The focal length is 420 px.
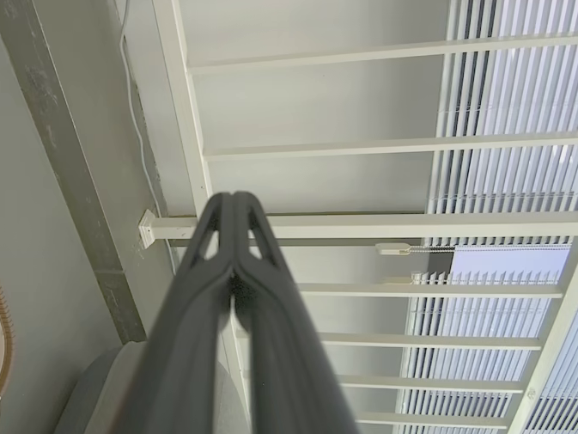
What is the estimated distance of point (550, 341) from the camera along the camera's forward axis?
3.752 feet

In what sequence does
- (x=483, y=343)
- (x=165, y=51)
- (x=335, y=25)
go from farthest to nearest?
(x=483, y=343) > (x=335, y=25) > (x=165, y=51)

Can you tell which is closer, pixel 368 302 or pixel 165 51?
pixel 165 51

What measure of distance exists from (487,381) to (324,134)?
83.7cm

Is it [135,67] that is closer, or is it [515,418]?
[135,67]

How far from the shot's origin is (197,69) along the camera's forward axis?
0.760 meters

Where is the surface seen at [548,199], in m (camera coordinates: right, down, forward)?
(0.561, -0.041, 1.013)

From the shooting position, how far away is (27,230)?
0.657 m

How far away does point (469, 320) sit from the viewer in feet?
3.924

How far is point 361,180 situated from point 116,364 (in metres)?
0.696

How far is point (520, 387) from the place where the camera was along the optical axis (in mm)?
1262

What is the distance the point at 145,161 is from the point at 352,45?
57.6 centimetres

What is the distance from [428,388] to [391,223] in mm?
578

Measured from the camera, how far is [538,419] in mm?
1519

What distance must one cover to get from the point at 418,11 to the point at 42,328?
999mm

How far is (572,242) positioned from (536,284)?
0.499 feet

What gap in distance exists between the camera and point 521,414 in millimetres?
1296

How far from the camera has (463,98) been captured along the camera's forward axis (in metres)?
0.867

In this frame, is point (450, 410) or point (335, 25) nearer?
point (335, 25)

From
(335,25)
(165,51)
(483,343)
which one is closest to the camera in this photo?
(165,51)

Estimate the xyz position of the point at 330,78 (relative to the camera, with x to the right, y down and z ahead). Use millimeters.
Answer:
(97, -332, 1010)

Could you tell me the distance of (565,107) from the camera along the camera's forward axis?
2.916 feet

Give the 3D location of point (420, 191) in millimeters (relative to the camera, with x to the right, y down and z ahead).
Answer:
(316, -66, 1095)
